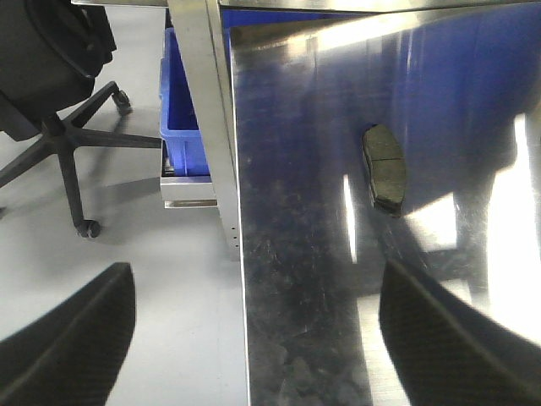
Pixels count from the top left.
(1) How much farther off is point x=221, y=331 than point x=239, y=186 (centimeters)?
Solution: 69.9
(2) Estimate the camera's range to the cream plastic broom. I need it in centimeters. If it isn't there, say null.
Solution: null
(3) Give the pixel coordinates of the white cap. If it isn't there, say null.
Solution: null
(4) i need the depth for the office chair
I need it in centimeters. If it isn't there, say null.
Solution: 95.1
